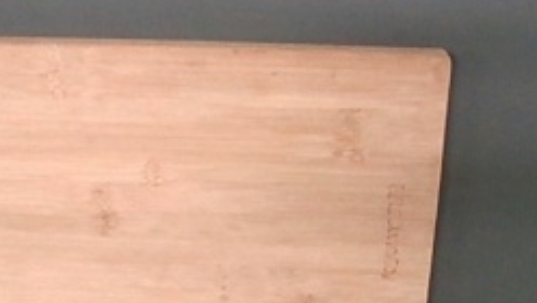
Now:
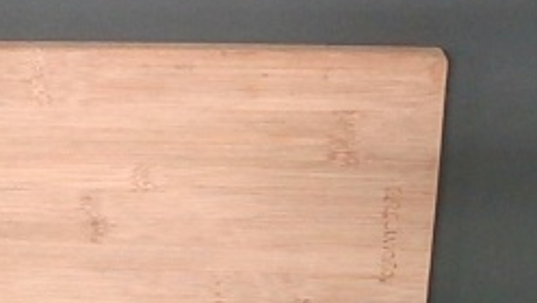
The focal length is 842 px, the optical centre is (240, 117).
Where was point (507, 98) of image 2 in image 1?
[508, 99]
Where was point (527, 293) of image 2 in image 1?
[525, 291]
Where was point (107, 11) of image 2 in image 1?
[122, 9]
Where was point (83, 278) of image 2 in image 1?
[92, 270]
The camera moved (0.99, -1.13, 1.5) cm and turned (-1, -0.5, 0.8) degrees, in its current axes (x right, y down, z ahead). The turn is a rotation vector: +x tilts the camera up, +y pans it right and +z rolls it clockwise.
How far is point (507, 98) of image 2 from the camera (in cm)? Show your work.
Same point in image 1: (508, 99)
Lens distortion: small
With the camera's turn undone = (508, 99) rotated by (1, 0.5, -0.8) degrees = (516, 80)
Parallax in y = 80 - 98 = -18 px
Pixels from centre = 80 - 117 = -37 px
Depth = (focal length · move down - pixels from centre · move ahead) / parallax = (842 · (-1.13) - (-37) · 1.5) / (-18) = (-951.46 - (-55.5)) / (-18) = -895.96 / (-18) = 49.8 cm
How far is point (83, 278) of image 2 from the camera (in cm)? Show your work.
Same point in image 1: (92, 270)
Lens distortion: small
With the camera's turn undone = (92, 270) rotated by (1, 0.5, -0.8) degrees = (102, 257)
Parallax in y = 257 - 278 = -21 px
Pixels from centre = 257 - 117 = 140 px
Depth = (focal length · move down - pixels from centre · move ahead) / parallax = (842 · (-1.13) - 140 · 1.5) / (-21) = (-951.46 - 210) / (-21) = -1161.46 / (-21) = 55.3 cm
